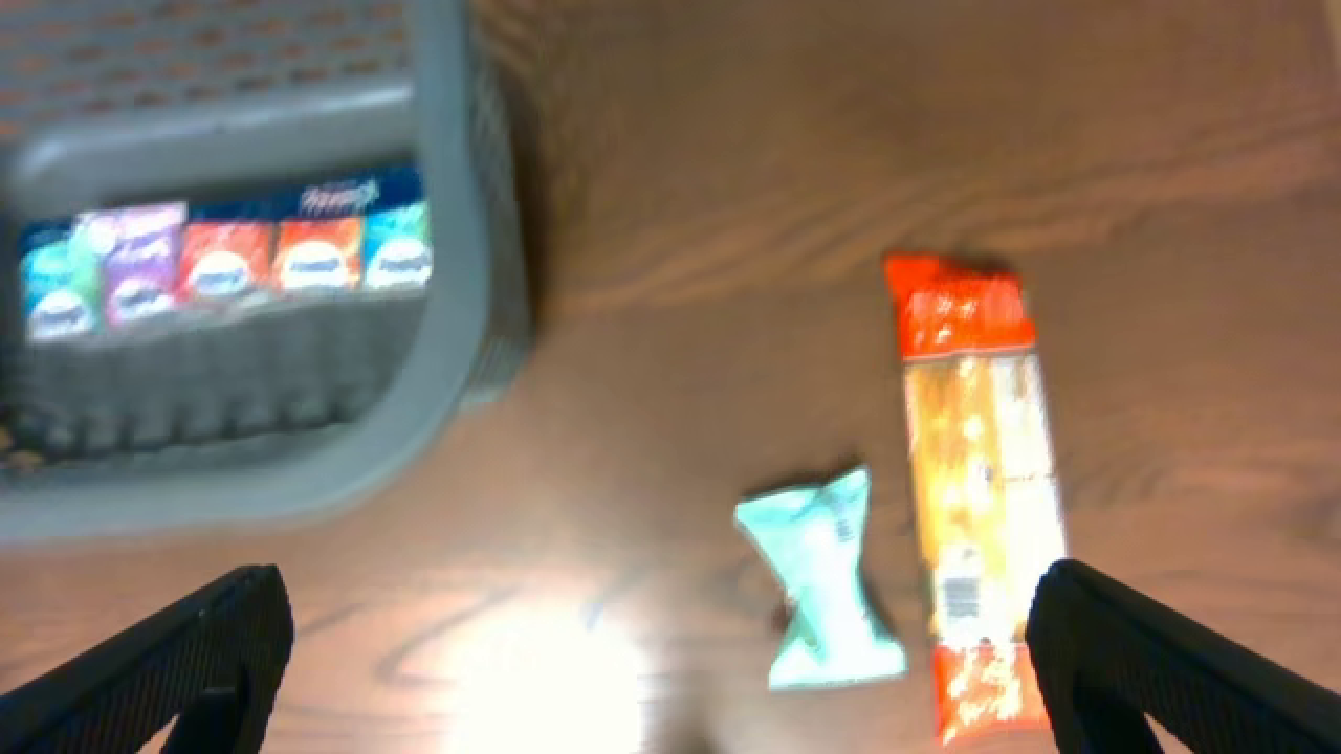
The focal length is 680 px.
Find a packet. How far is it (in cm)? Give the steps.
Location: (803, 522)
Edge pixels: (799, 486), (840, 685)
Span in the image = sqrt((840 - 799)**2 + (685 - 486)**2) = 203 px
True span ~ 12.6 cm
Distance = focal length * true span / span in the image = 680 * 12.6 / 203 = 42.2 cm
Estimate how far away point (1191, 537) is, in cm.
44.7
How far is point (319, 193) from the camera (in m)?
0.397
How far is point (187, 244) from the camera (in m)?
0.399
